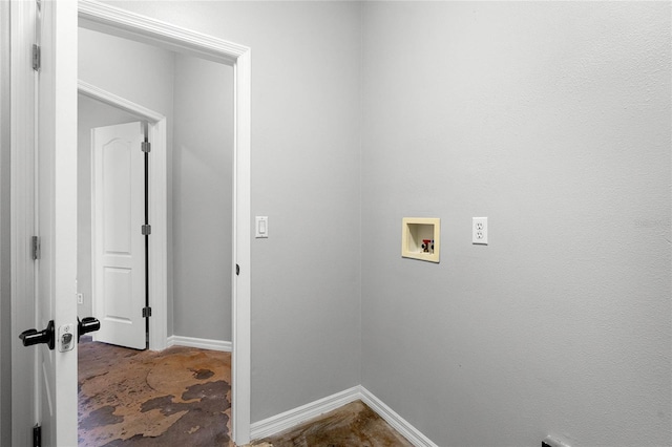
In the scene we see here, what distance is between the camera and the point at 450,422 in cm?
149

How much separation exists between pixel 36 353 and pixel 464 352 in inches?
66.5

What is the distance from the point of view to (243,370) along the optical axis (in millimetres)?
1680

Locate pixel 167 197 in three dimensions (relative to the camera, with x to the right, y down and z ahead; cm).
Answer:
(-161, -25, 295)

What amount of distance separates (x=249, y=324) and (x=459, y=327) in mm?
1087

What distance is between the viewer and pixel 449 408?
1491 mm

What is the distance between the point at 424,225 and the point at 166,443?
6.04 feet

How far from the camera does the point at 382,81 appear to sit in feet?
6.22

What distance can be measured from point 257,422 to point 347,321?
77 cm

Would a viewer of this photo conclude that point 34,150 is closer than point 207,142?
Yes

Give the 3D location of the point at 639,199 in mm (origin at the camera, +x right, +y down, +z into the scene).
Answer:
(898, -70, 912)

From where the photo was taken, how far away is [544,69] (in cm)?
112

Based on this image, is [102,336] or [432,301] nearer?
[432,301]

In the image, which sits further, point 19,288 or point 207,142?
point 207,142

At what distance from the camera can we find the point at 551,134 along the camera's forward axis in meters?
1.11

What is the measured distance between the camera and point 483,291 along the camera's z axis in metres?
1.34

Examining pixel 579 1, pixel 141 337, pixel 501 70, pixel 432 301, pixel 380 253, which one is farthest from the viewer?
pixel 141 337

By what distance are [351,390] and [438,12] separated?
2274 millimetres

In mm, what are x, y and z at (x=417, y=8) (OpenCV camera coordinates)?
(432, -1139, 1639)

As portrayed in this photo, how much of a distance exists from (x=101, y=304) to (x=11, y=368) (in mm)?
2267

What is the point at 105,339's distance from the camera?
303 centimetres

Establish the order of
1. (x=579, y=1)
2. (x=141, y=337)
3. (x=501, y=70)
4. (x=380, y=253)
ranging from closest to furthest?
1. (x=579, y=1)
2. (x=501, y=70)
3. (x=380, y=253)
4. (x=141, y=337)

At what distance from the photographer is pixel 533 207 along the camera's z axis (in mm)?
1164
